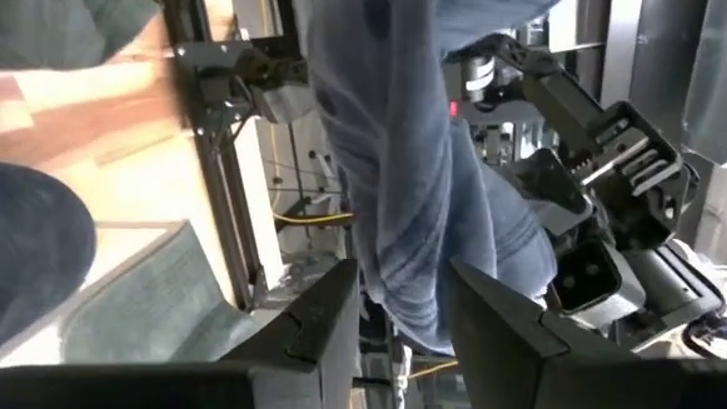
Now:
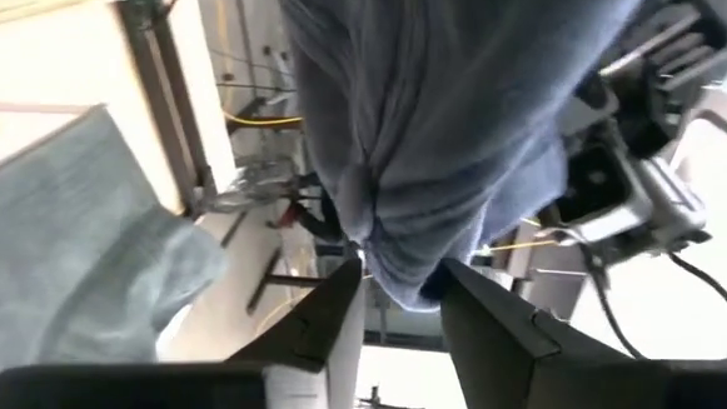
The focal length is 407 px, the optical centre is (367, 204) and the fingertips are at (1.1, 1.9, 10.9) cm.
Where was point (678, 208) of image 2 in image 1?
[687, 294]
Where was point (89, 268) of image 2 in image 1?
[171, 354]
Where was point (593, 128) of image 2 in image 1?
[582, 227]
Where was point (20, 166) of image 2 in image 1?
[136, 272]
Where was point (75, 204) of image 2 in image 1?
[167, 301]
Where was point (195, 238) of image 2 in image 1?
[251, 329]
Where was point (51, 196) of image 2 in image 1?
[152, 295]
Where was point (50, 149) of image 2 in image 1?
[156, 258]
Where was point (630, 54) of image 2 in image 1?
[601, 168]
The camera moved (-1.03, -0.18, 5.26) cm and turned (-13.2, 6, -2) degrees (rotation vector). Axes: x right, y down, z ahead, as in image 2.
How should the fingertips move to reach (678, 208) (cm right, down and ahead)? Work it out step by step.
Match in image 1: (687, 294)
Lens distortion: small
Corrected for the turn = (687, 294) rotated by (13.2, -6, 2) degrees = (615, 205)
Shift in x = 615 - 678 = -63 px
Pixels from centre = 615 - 367 = 248 px
Depth = (focal length × move right - pixels from centre × move ahead) / shift = (407 × (-1.03) - 248 × 5.26) / (-63) = (-419.21 - 1304.48) / (-63) = -1723.69 / (-63) = 27.4 cm
Right of the camera ≈ 21.3 cm
Down from the camera ≈ 0.3 cm
From the fingertips = (right, down, depth) - fingertips = (21.3, 0.3, 27.4) - (1.1, 1.9, 10.9) = (20.2, -1.6, 16.5) cm
Between the fingers? no
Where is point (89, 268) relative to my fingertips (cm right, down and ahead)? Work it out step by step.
Match in image 1: (171, 354)
Lens distortion: small
Corrected for the turn = (171, 354) rotated by (13.2, -6, 2) degrees = (125, 252)
Shift in x = 125 - 89 = 36 px
Pixels from centre = 125 - 367 = -242 px
Depth = (focal length × move right - pixels from centre × move ahead) / shift = (407 × (-1.03) - (-242) × 5.26) / 36 = (-419.21 - (-1272.92)) / 36 = 853.71 / 36 = 23.7 cm
Right of the camera ≈ -16.5 cm
Down from the camera ≈ 3.8 cm
From the fingertips = (right, down, depth) - fingertips = (-16.5, 3.8, 23.7) - (1.1, 1.9, 10.9) = (-17.6, 1.9, 12.8) cm
Between the fingers? no
